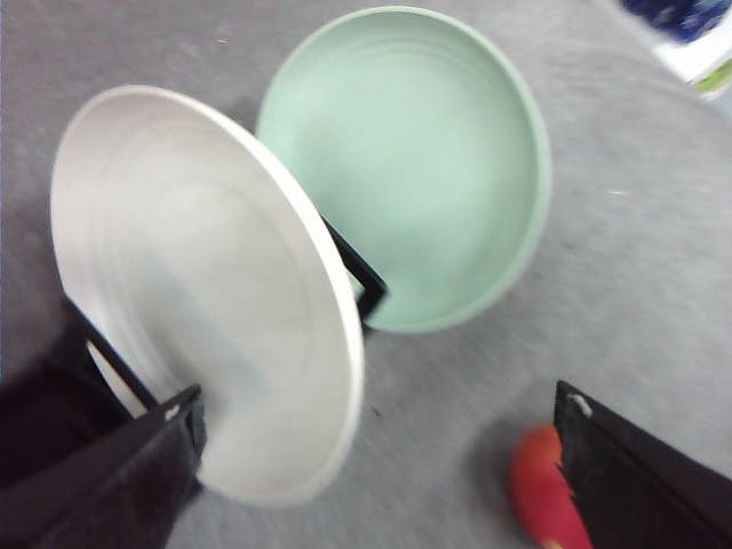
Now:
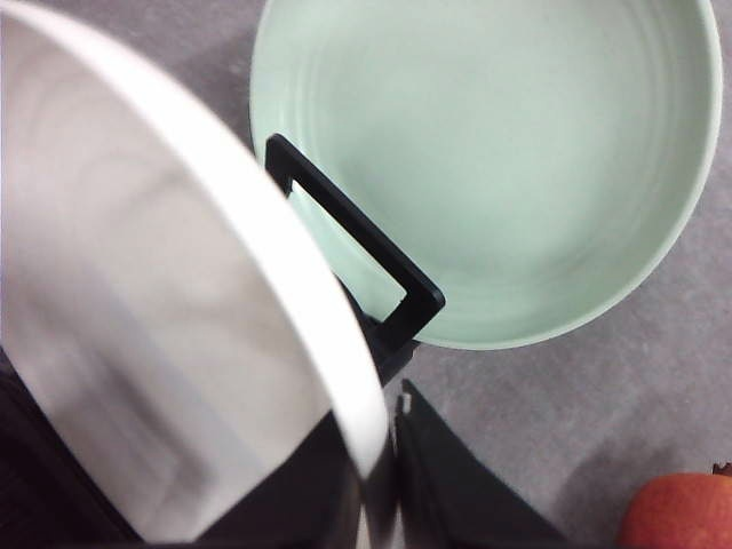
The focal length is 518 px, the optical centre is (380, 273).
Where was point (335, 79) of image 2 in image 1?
[317, 141]
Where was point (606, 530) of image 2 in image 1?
[502, 470]
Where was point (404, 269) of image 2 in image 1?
[363, 269]
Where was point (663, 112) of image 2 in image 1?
[525, 175]
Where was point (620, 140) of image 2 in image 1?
[502, 191]
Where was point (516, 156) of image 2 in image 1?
[439, 199]
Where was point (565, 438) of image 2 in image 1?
[474, 405]
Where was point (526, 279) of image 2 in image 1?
[445, 282]
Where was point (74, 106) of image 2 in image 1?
[177, 148]
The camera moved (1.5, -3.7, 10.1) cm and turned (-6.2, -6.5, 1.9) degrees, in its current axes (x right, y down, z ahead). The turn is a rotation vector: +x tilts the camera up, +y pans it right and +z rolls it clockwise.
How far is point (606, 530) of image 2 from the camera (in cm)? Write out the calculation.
Same point in image 1: (502, 470)
Lens distortion: small
With the camera's turn undone = (502, 470) rotated by (6.2, 6.5, -1.9) degrees = (566, 409)
Shift in y = 409 - 530 = -121 px
Pixels from centre = 409 - 273 = 136 px
Depth = (focal length * move down - pixels from centre * move ahead) / shift = (518 * (-3.7) - 136 * 10.1) / (-121) = (-1916.6 - 1373.6) / (-121) = -3290.2 / (-121) = 27.2 cm
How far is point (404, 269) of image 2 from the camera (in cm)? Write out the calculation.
Same point in image 1: (363, 269)
Lens distortion: small
With the camera's turn undone = (363, 269) rotated by (6.2, 6.5, -1.9) degrees = (421, 212)
Shift in y = 212 - 269 = -57 px
Pixels from centre = 212 - 273 = -61 px
Depth = (focal length * move down - pixels from centre * move ahead) / shift = (518 * (-3.7) - (-61) * 10.1) / (-57) = (-1916.6 - (-616.1)) / (-57) = -1300.5 / (-57) = 22.8 cm
